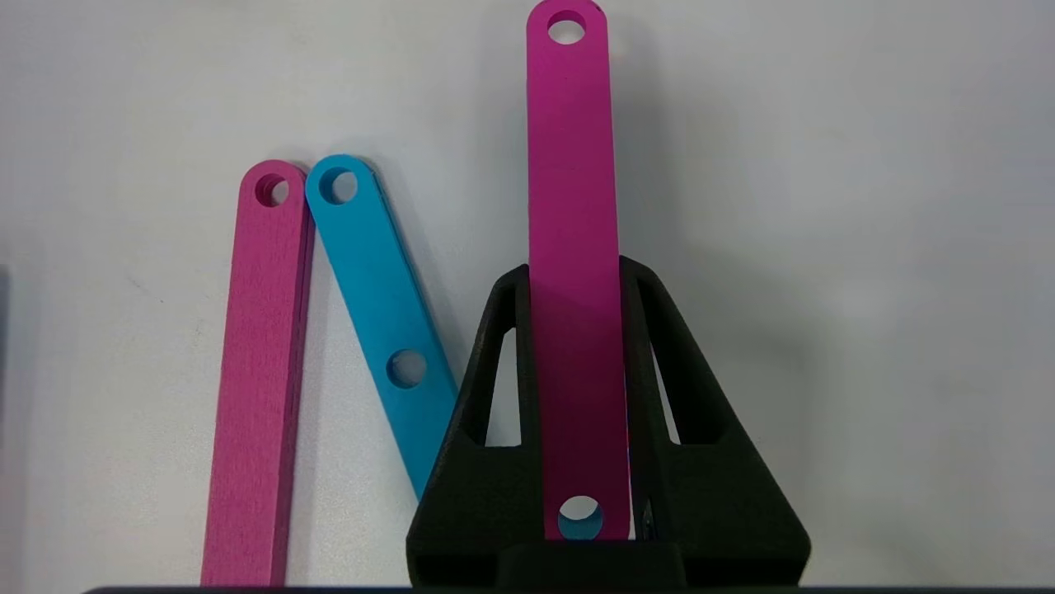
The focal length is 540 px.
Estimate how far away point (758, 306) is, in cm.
13.9
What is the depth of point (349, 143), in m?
0.15
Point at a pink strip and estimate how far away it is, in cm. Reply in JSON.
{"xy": [574, 273], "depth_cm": 12.1}
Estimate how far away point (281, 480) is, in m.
0.14
